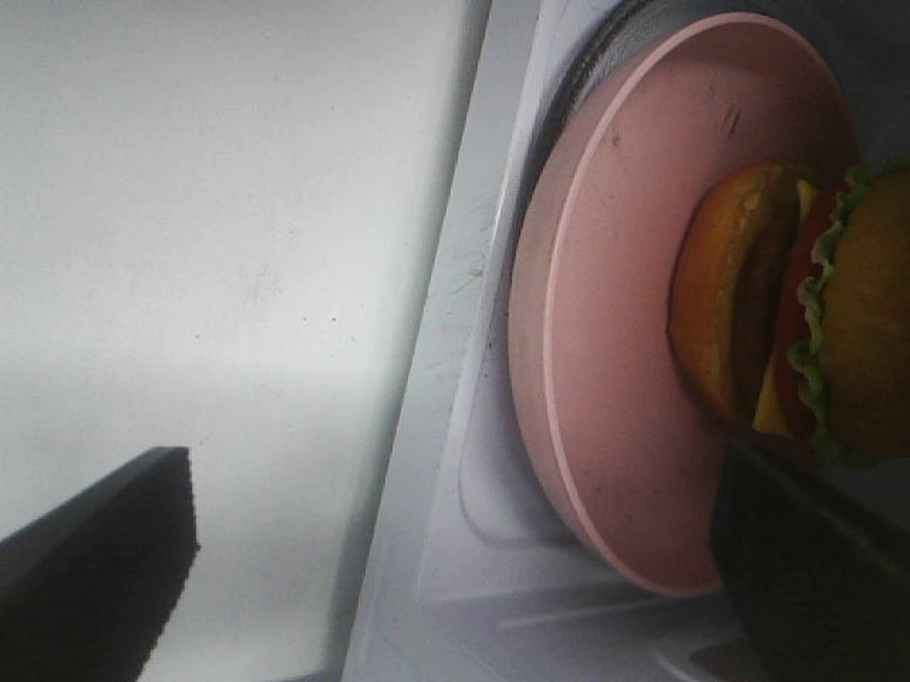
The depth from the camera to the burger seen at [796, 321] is 0.24 metres.
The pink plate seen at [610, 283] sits 0.17 metres from the gripper's fingertips.
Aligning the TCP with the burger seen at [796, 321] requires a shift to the right.
